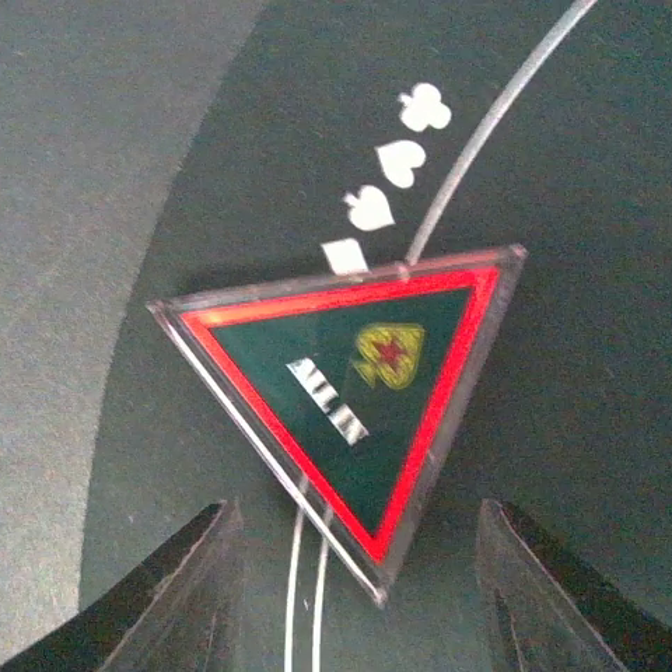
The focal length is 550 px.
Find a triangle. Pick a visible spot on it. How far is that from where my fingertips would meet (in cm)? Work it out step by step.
Where the fingertips would meet: at (361, 528), depth ≈ 9.6 cm
Triangle: at (343, 374), depth ≈ 10.6 cm
Forward = object depth - fingertip depth = 10.6 - 9.6 = 1.0 cm
Right of the fingertips ≈ -0.3 cm
Down from the fingertips ≈ -2.6 cm
Straight-line distance = √(forward² + right² + down²) = √(1.0² + (-0.3)² + (-2.6)²) = 2.8 cm
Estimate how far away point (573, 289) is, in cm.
10.4
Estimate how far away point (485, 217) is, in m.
0.105
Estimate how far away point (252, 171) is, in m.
0.109
